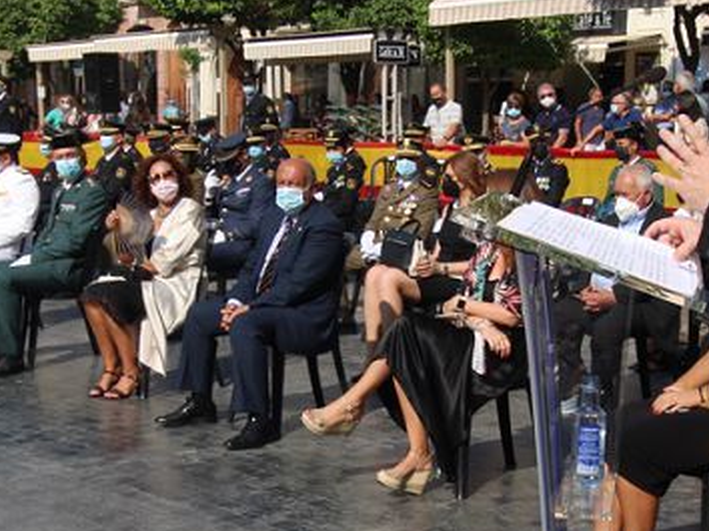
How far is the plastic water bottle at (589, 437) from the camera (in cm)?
339.6
